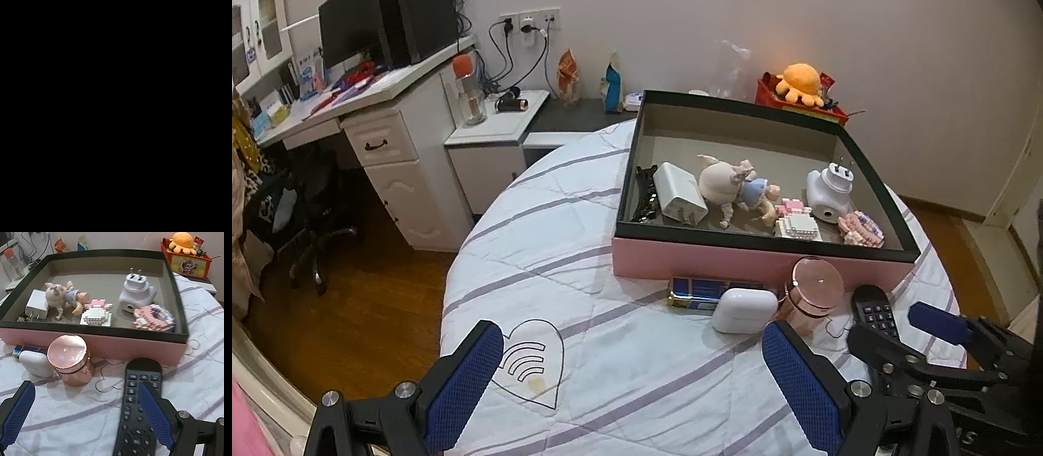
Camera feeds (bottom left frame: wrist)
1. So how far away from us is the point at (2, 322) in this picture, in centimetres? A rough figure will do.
19 cm
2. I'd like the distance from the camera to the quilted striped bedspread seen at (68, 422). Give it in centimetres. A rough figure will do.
16 cm
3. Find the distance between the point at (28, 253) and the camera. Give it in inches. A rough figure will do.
41 in
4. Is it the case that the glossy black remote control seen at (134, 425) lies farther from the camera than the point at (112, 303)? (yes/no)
no
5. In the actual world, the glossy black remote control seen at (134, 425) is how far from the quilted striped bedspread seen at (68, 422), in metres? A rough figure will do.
0.07 m
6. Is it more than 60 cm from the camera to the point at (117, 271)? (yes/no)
no
